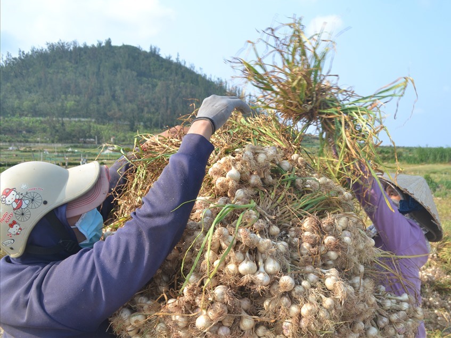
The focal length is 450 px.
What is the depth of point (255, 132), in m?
1.590
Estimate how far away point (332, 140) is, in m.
1.637
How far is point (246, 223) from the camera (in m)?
1.197
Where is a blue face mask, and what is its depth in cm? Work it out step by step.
Location: (90, 227)
Edge pixels: (87, 247), (93, 208)
Size in pixels = sqrt((93 - 87)^2 + (247 - 208)^2) = 39 px
Real size: about 12.0 cm
Depth = focal length * real size / size in pixels = 450 * 12.0 / 39 = 138.5 cm
